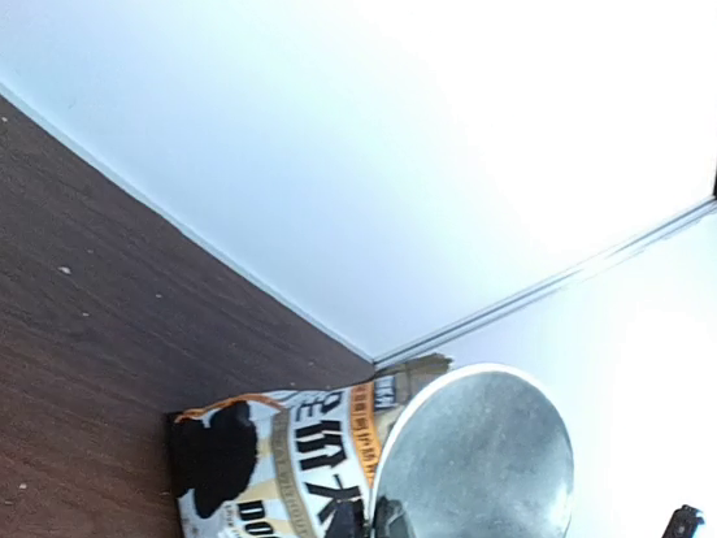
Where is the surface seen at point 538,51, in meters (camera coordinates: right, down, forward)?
(0.254, -0.314, 0.538)

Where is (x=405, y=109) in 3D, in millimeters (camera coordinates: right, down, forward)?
(66, -224, 586)

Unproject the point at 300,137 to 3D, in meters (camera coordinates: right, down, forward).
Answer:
(-0.081, -0.185, 0.591)

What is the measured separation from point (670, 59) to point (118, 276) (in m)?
0.899

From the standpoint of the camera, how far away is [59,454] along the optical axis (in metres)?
0.309

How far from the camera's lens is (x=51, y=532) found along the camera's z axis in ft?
0.856

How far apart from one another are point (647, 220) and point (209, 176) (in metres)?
0.925

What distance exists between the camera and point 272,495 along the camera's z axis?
0.312 meters

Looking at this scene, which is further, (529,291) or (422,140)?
(529,291)

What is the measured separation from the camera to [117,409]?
1.293 ft

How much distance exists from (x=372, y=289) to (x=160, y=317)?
453 millimetres

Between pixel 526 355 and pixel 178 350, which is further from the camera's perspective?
pixel 526 355

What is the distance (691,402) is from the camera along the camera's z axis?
2.178 ft

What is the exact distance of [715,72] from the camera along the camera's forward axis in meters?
0.571

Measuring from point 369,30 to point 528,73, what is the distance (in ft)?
0.800

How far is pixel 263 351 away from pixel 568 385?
62.6cm

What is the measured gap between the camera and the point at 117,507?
0.333m

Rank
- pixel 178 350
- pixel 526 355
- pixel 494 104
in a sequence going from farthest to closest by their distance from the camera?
1. pixel 526 355
2. pixel 494 104
3. pixel 178 350

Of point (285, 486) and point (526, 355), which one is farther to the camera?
point (526, 355)

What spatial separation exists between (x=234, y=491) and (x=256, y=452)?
0.138 feet

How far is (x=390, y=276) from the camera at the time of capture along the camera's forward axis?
0.850 meters

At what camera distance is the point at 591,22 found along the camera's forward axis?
0.505 meters

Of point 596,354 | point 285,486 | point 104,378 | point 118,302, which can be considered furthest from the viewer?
point 596,354
